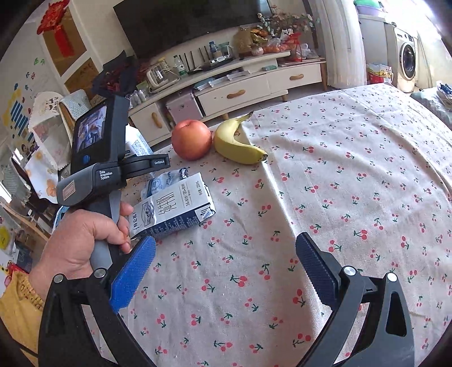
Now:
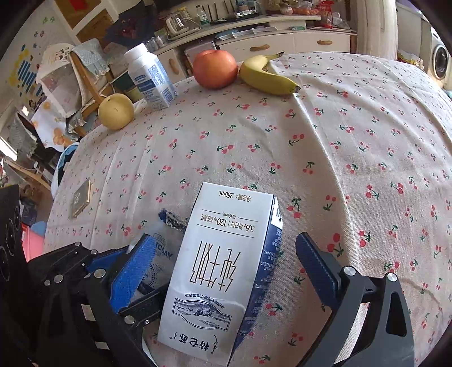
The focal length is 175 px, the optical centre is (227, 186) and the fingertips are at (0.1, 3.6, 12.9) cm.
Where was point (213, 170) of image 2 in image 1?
[197, 244]
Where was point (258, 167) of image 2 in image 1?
[233, 240]
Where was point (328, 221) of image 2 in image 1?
[292, 279]
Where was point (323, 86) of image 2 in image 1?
[289, 145]
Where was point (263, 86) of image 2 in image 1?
[234, 157]
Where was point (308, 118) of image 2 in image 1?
[274, 186]
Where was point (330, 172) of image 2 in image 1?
[292, 239]
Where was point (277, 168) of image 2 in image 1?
[249, 239]
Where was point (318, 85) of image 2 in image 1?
[285, 145]
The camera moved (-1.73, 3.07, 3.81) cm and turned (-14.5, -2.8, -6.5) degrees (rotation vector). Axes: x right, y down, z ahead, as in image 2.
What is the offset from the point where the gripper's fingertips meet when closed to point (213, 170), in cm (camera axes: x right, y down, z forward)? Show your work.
Match in image 1: (197, 244)
Lens distortion: too large to triangulate
Depth ~ 17.9 cm
Right of the camera = (x - centre x) * depth / focal length = (213 - 227) * 17.9 / 175 = -1.4 cm
Down from the camera = (y - centre y) * depth / focal length = (170 - 186) * 17.9 / 175 = -1.6 cm
From the fingertips = (right, down, depth) - fingertips = (-1.4, -1.6, 17.9) - (0.1, 3.6, 12.9) = (-1.5, -5.2, 5.0) cm
Would the fingertips close on that exact spot? no
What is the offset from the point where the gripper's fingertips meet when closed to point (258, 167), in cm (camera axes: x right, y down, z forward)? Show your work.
Match in image 1: (233, 240)
Lens distortion: too large to triangulate
Depth ~ 16.5 cm
Right of the camera = (x - centre x) * depth / focal length = (258 - 227) * 16.5 / 175 = 2.9 cm
Down from the camera = (y - centre y) * depth / focal length = (167 - 186) * 16.5 / 175 = -1.8 cm
From the fingertips = (right, down, depth) - fingertips = (2.9, -1.8, 16.5) - (0.1, 3.6, 12.9) = (2.8, -5.4, 3.6) cm
Would the fingertips close on that exact spot? no
